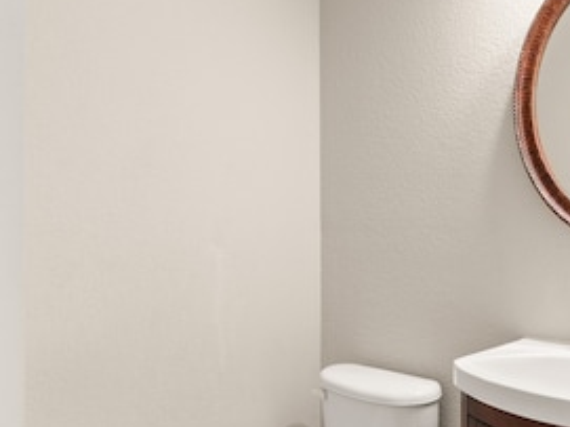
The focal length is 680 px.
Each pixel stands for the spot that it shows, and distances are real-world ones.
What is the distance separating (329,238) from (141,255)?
0.69 meters

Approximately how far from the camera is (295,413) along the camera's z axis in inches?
94.6

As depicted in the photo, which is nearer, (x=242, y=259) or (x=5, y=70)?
(x=5, y=70)

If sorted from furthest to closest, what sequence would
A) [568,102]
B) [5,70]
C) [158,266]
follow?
[158,266], [568,102], [5,70]

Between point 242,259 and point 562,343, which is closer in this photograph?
point 562,343

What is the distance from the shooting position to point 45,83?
1875 millimetres

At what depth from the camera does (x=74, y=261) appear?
1937mm

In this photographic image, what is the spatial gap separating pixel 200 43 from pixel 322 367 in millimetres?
1180

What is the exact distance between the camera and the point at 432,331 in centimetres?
207

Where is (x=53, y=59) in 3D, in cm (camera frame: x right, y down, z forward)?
(-58, -40, 189)

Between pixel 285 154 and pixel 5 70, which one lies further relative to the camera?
pixel 285 154

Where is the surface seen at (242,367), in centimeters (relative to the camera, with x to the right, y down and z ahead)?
(-12, 50, 226)

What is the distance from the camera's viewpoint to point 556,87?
1751 millimetres

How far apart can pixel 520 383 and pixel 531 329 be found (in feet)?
1.50

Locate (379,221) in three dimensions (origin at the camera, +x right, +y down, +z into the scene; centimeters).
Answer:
(32, 3, 225)

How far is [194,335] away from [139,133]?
623mm

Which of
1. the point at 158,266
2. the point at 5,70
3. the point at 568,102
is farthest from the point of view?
the point at 158,266

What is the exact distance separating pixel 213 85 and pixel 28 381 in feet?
3.24

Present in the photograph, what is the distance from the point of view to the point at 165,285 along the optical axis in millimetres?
2095

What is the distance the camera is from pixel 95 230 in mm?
1968

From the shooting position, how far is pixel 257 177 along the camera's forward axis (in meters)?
2.31

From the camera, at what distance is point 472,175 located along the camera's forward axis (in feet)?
6.47

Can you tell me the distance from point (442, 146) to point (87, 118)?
3.31 feet
